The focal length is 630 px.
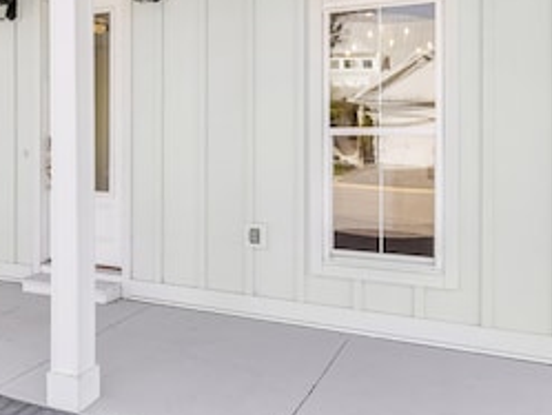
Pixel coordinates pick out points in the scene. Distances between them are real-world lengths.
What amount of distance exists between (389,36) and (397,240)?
4.21 feet

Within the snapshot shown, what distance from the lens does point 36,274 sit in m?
5.11

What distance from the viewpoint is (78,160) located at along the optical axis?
113 inches

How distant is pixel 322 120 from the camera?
13.8ft

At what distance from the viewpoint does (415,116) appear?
4081mm

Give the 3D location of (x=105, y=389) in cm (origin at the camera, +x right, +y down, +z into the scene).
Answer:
(-87, 89, 325)

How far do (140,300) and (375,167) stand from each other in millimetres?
1988

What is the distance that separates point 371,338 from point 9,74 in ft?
11.6

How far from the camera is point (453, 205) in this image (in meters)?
4.00

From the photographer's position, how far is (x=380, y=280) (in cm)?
419

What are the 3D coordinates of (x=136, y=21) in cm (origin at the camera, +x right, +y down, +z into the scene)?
(-106, -141, 455)

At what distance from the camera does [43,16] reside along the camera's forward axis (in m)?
4.91

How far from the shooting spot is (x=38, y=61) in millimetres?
4962

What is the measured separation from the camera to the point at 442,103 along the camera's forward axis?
396cm

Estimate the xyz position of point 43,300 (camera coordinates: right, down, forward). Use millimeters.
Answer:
(-1770, 692, 4736)

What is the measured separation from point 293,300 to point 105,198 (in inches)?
66.0
